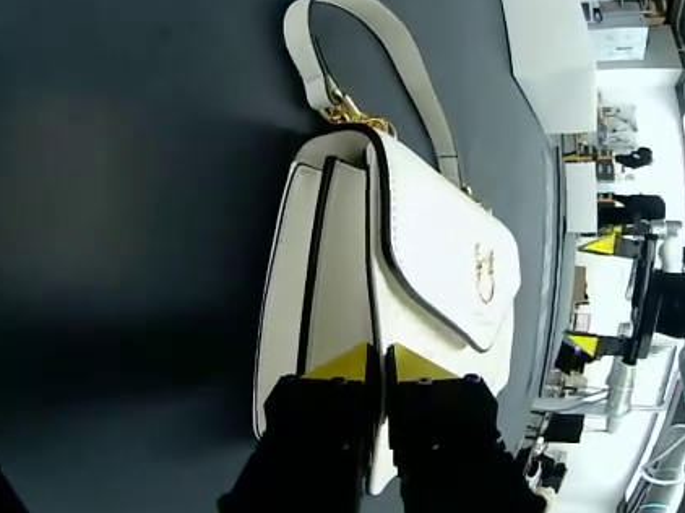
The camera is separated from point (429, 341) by 5.5 inches.
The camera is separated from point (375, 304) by 4.5 inches.
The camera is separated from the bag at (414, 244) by 4.9 inches.
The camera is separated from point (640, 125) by 136.3 inches.
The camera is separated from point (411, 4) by 8.6 inches.
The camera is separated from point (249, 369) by 5.5 inches.
